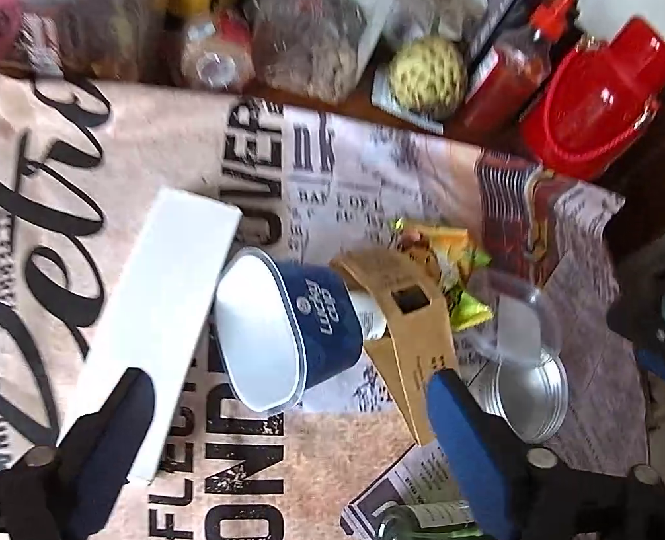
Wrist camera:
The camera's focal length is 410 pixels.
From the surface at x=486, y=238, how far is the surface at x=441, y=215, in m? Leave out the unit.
0.044
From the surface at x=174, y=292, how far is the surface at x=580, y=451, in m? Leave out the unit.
0.314
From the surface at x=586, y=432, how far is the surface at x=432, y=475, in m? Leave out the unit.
0.157
